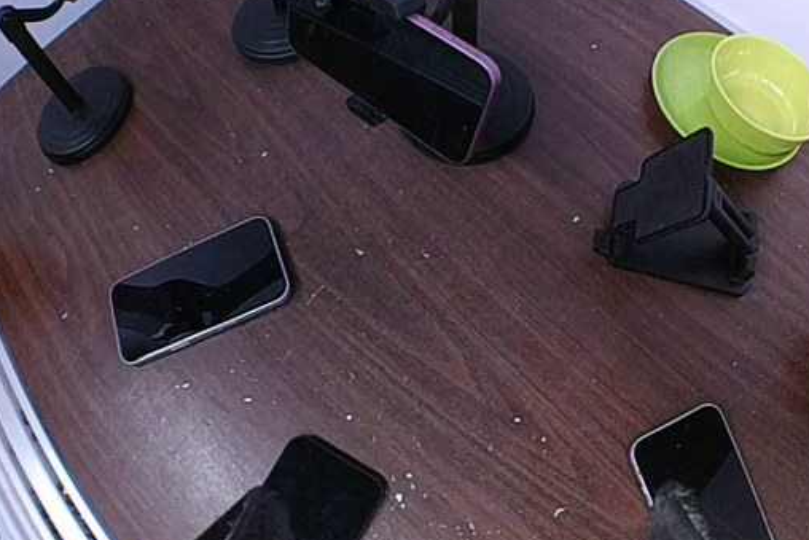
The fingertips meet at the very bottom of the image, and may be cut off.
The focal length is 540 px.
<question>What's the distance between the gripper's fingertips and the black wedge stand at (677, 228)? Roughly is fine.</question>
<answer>0.26 m.</answer>
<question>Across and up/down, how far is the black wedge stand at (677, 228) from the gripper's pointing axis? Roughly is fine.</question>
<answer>0.13 m to the right; 0.04 m down.</answer>
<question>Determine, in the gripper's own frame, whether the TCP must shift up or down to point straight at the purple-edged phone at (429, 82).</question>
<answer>Up.</answer>
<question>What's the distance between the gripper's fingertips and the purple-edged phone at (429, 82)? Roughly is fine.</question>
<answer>0.22 m.</answer>
